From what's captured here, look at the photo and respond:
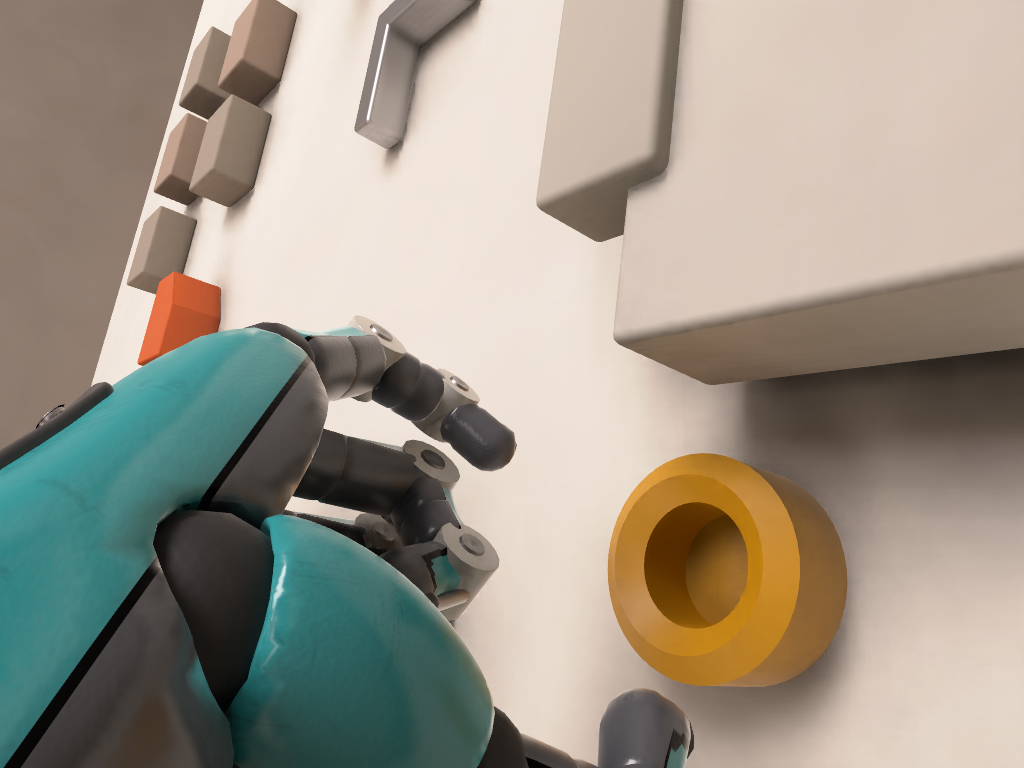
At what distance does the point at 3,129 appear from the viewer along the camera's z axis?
2.566 m

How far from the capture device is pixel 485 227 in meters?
0.242

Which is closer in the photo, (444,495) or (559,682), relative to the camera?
(444,495)

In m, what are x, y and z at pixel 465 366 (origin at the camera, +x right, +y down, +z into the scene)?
(-0.015, -0.006, 0.229)

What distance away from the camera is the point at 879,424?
12.7 cm

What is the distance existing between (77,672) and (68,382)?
301.2 centimetres

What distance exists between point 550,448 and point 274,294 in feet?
0.797

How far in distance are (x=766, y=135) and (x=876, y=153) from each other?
1.9 cm

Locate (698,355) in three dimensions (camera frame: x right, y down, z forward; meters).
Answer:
(0.032, -0.005, 0.125)

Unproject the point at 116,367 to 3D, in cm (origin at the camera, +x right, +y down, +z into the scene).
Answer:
(-34.9, -1.5, 64.1)

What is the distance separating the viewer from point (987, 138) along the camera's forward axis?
86mm

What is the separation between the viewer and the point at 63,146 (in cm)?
268.4

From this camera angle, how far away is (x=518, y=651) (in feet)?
0.584

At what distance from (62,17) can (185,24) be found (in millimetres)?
461

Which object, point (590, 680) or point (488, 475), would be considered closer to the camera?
point (590, 680)

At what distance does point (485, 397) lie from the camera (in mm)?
216

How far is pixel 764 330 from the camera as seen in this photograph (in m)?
0.110

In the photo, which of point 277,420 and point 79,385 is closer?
point 277,420

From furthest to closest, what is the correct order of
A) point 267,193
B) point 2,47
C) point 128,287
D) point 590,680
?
point 2,47 → point 128,287 → point 267,193 → point 590,680

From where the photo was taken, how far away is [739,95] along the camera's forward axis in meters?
0.118

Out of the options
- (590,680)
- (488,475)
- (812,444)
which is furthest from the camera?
(488,475)

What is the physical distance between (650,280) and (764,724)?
8.0cm

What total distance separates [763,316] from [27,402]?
2.972 metres
